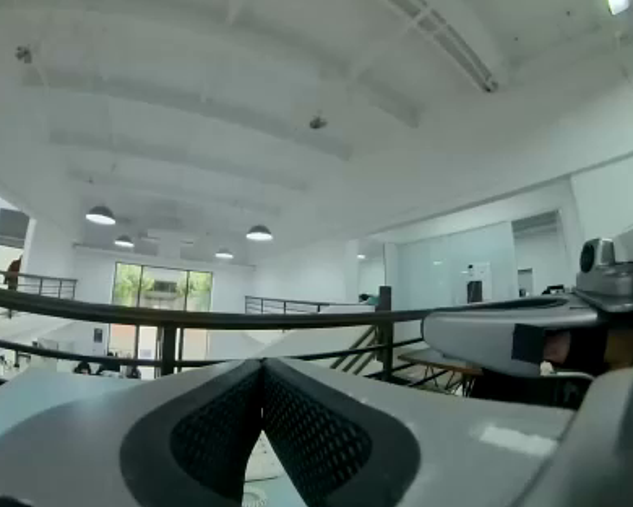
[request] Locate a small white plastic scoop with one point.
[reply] No small white plastic scoop visible.
[request] How far off is the spot at pixel <323, 155> from whoever took this picture? In metres, please.
[reply] About 4.63 m.
[request] At which pixel can you see a black railing, and how far away, in metres?
[reply] <70, 306>, 0.69 m
